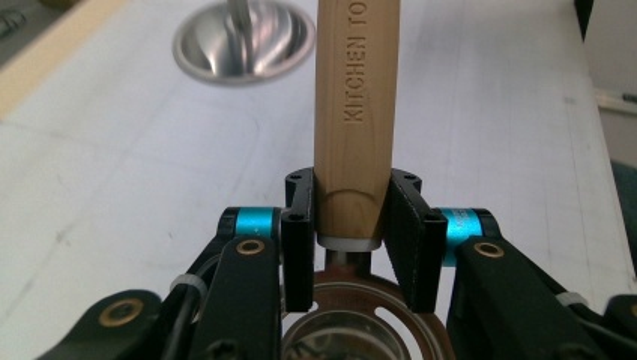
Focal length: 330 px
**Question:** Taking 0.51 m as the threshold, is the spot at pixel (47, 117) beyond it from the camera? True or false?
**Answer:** False

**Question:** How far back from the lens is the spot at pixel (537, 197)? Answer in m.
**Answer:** It's roughly 0.240 m from the lens.

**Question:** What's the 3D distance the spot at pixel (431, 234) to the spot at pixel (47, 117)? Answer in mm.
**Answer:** It comes to 349 mm.

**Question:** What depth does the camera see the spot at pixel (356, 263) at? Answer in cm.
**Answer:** Around 9.1 cm.

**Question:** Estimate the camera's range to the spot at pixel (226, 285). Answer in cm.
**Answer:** 5.6 cm from the camera.

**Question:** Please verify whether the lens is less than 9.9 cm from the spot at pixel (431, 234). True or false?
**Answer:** True

